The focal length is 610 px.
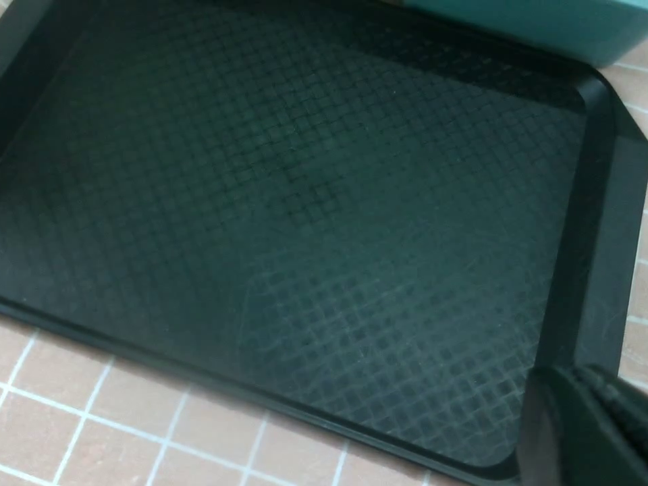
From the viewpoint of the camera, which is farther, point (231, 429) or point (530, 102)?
point (530, 102)

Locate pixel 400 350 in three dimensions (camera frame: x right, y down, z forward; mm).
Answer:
(47, 66, 369)

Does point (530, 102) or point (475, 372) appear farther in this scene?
point (530, 102)

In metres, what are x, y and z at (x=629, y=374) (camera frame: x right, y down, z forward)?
(0.189, 0.082, 0.374)

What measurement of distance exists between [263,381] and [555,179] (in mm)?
239

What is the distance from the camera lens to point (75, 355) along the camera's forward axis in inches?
14.40

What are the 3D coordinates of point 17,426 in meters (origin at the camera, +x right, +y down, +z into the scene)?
(-0.172, 0.104, 0.350)

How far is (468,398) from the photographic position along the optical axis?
14.15 inches

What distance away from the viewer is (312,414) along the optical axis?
1.145 ft

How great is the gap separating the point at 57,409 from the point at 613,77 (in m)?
0.45

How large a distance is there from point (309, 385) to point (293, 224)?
0.10 metres

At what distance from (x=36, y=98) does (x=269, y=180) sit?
16.9 centimetres

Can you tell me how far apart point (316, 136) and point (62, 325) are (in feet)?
0.66

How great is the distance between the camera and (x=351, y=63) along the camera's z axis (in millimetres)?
448

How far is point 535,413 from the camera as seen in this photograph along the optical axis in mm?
96

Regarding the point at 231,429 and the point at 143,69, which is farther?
the point at 143,69

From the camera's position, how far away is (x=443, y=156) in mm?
422

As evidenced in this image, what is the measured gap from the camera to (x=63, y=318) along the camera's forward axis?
37.1cm

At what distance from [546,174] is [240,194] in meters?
0.21

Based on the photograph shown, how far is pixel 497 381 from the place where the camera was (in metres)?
0.36

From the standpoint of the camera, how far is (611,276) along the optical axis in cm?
36.5
